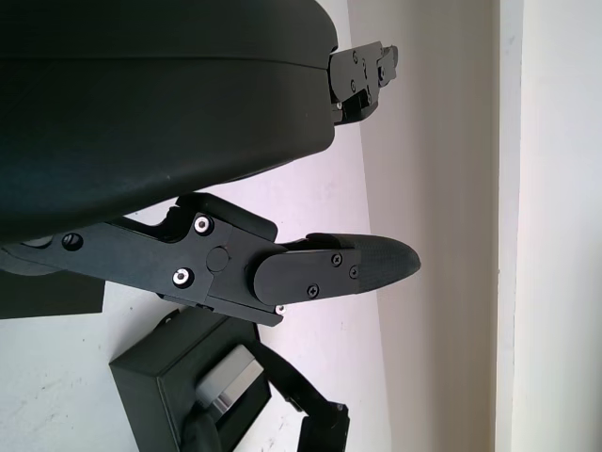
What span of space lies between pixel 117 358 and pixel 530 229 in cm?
51.6

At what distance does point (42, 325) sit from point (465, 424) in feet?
2.210

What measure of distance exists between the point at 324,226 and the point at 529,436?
532 mm

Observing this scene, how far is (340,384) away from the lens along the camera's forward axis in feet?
1.457

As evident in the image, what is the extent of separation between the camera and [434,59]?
1.514 ft

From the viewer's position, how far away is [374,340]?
0.564 metres

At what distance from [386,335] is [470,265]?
18.0cm

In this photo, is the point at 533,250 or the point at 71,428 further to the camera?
the point at 533,250

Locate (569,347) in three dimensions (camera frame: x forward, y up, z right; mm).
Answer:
(535, -183, 395)

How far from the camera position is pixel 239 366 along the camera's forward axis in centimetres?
19.7

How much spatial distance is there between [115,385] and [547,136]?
20.61 inches

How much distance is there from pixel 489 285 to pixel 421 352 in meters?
0.157

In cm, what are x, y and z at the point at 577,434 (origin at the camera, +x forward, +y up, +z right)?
(57.6, -33.2, 43.5)

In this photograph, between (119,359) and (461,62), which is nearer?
(119,359)

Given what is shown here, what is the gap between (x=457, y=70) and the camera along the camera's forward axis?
457 mm

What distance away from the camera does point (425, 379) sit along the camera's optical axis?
61.1 cm

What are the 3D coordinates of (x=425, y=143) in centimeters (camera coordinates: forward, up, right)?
(49.6, 10.7, 16.9)

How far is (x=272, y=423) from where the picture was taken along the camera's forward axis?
31.0 centimetres

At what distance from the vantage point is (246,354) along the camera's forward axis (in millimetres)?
204

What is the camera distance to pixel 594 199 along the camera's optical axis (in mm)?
466

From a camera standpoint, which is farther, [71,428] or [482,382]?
[482,382]
